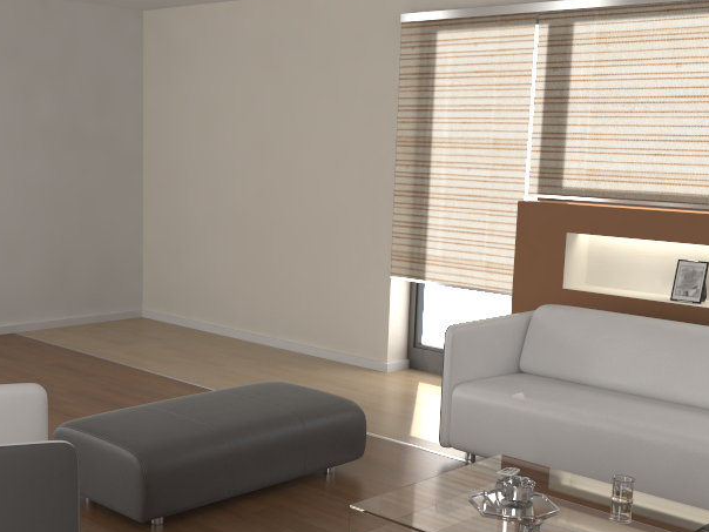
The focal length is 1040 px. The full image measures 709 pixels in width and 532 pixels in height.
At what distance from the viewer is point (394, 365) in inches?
276

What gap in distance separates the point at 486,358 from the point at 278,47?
10.6 feet

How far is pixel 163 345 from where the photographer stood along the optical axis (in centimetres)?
754

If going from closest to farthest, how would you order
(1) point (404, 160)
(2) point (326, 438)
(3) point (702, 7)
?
(2) point (326, 438) < (3) point (702, 7) < (1) point (404, 160)

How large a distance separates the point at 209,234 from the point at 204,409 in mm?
3766

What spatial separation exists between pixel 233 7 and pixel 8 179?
2.10 meters

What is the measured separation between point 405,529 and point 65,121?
560 cm

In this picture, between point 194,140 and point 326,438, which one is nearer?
point 326,438

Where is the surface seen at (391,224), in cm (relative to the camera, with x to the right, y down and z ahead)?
(24, -27, 687)

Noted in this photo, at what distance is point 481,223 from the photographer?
638 cm

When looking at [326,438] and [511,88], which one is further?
[511,88]

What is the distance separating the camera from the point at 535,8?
6020 millimetres

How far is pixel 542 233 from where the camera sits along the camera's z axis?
6.01m

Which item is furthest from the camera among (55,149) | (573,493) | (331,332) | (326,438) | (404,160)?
(55,149)

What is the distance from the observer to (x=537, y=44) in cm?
636

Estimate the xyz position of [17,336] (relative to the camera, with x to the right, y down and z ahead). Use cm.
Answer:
(-254, 53, 768)

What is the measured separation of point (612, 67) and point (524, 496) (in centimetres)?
297

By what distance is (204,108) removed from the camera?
8.03 m

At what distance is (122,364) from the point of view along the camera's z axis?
687 centimetres

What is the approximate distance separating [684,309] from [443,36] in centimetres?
223

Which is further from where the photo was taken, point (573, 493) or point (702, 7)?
point (702, 7)

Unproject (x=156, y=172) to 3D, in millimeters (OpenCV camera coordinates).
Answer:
(-1620, -768, 8485)

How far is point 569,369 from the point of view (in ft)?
17.1
